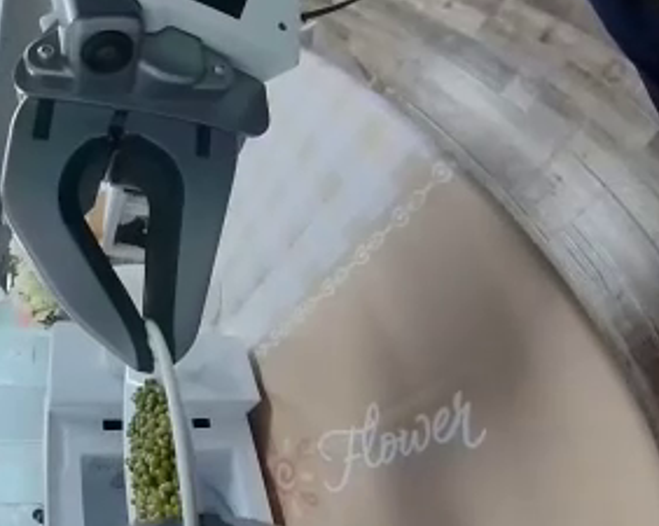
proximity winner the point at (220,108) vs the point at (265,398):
the point at (220,108)
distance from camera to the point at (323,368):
35 centimeters
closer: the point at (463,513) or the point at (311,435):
the point at (463,513)
